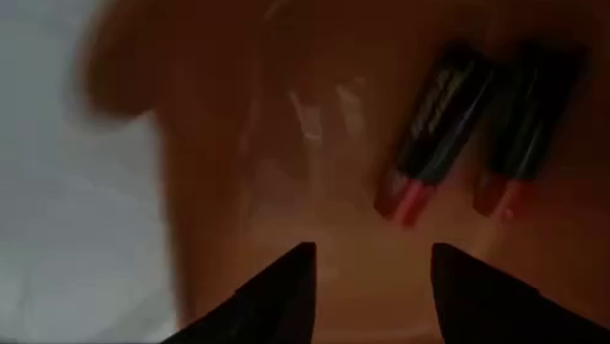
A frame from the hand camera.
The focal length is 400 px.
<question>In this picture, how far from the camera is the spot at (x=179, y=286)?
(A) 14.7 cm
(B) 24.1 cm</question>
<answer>A</answer>
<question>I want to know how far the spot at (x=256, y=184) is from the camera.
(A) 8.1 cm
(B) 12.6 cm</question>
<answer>B</answer>
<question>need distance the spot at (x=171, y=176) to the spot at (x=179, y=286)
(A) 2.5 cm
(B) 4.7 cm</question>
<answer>B</answer>
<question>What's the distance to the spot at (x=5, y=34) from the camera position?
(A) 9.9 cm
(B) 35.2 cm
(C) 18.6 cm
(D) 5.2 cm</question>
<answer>A</answer>
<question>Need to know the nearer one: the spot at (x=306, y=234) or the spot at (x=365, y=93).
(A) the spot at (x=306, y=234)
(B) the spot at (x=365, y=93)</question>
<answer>B</answer>
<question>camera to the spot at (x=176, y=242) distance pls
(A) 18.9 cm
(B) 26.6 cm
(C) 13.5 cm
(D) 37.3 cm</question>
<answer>C</answer>
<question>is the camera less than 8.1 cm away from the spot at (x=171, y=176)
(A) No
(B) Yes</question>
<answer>A</answer>
